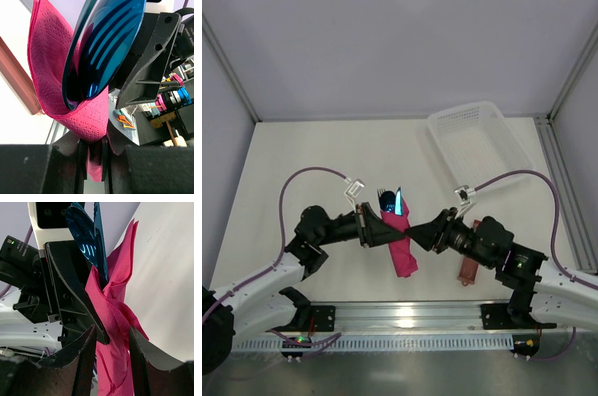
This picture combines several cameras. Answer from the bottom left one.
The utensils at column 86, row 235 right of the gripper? No
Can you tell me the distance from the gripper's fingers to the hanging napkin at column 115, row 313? 1.4 cm
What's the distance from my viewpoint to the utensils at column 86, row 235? 15.4 cm
